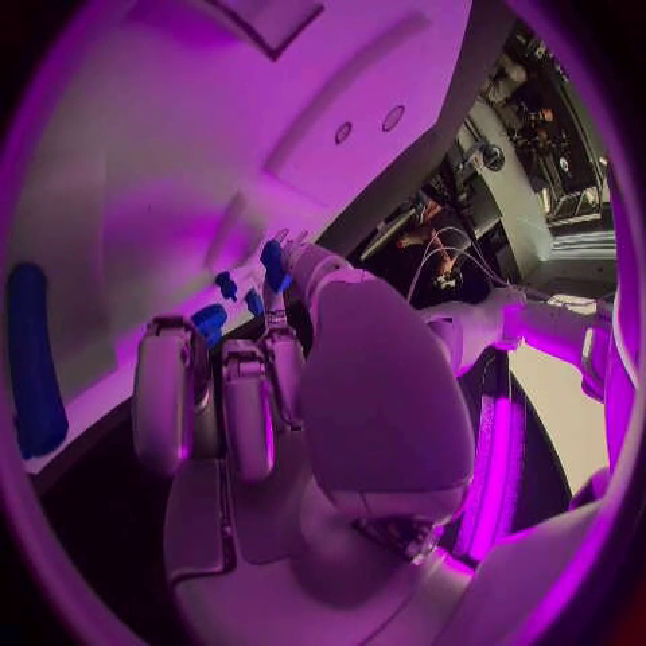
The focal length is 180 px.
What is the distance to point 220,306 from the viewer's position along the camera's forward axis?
0.569 ft

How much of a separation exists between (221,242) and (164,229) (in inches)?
1.51

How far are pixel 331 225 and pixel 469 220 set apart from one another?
0.47 meters

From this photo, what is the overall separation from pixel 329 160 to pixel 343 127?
0.02m

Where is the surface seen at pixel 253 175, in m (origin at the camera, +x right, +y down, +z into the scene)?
(-0.033, -0.061, 0.079)

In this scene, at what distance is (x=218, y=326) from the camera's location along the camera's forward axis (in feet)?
0.57

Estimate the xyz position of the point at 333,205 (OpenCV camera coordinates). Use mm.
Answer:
(16, -99, 176)

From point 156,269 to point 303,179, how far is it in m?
0.10

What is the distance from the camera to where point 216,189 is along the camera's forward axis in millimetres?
70

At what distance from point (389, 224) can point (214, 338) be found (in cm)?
144.5

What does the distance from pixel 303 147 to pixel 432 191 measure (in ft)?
1.88

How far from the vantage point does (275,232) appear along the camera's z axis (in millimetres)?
136

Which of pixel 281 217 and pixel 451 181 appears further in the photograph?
pixel 451 181

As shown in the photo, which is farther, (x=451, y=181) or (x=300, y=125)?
(x=451, y=181)

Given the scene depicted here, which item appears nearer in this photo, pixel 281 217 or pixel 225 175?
pixel 225 175

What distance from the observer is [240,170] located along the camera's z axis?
71mm

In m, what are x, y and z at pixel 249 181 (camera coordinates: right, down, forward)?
(-0.035, -0.059, 0.080)

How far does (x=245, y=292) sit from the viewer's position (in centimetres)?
21.1

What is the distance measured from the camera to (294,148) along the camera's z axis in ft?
0.25

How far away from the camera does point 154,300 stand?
3.40 inches

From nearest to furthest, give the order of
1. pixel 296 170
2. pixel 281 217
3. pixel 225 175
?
1. pixel 225 175
2. pixel 296 170
3. pixel 281 217

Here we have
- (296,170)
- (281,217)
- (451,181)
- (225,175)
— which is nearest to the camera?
(225,175)

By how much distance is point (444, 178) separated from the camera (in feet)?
1.31
